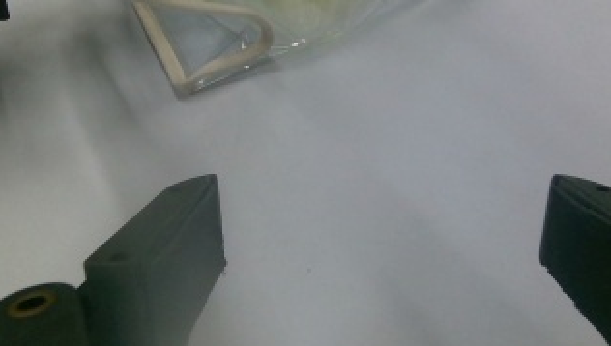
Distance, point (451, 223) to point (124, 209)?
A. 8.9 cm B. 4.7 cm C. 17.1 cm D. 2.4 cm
C. 17.1 cm
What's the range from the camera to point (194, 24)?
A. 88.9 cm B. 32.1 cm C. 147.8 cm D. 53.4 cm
B. 32.1 cm
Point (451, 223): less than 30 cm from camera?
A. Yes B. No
A. Yes
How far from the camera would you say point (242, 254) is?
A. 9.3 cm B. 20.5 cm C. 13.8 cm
B. 20.5 cm
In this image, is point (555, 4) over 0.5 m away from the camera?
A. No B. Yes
A. No
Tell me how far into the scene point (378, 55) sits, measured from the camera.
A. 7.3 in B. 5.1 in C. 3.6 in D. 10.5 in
D. 10.5 in
